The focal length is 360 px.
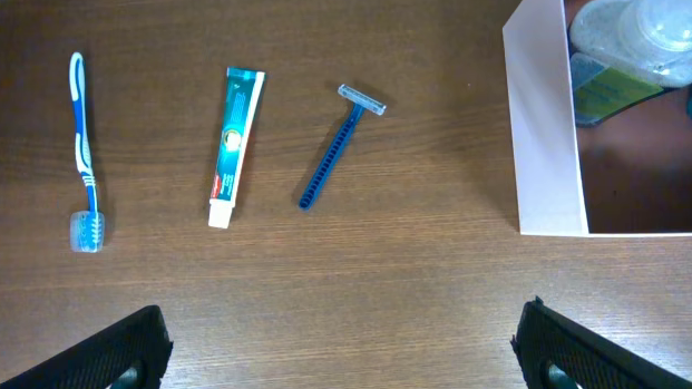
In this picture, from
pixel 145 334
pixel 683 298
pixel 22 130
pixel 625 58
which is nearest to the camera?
pixel 145 334

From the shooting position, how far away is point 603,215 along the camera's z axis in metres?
0.309

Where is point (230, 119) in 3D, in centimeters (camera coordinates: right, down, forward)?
(-10.2, -6.6, 31.8)

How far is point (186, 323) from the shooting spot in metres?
0.316

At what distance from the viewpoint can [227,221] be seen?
30.9 cm

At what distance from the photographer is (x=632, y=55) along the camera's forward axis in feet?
0.705

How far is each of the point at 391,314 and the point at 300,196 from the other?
0.130 m

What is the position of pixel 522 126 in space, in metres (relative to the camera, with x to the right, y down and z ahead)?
(0.144, -0.056, 0.296)

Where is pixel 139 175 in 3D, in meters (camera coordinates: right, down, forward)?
(-0.190, -0.017, 0.332)

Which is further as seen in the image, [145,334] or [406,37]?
[406,37]

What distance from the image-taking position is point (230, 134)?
12.36 inches

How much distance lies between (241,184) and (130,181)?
0.104 m

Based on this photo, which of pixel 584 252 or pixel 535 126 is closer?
pixel 535 126

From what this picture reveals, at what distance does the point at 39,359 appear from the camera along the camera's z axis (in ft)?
1.042

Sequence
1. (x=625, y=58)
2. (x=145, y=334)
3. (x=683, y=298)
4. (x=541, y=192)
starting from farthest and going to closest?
(x=683, y=298)
(x=541, y=192)
(x=625, y=58)
(x=145, y=334)

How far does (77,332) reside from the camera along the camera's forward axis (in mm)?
319

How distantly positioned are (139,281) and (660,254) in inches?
17.86

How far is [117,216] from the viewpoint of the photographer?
1.077 ft

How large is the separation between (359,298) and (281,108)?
0.184 metres

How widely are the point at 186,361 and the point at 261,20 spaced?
31.9 cm

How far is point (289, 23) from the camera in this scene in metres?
0.342

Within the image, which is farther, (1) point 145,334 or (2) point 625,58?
(2) point 625,58

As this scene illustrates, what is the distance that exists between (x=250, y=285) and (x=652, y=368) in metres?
0.294
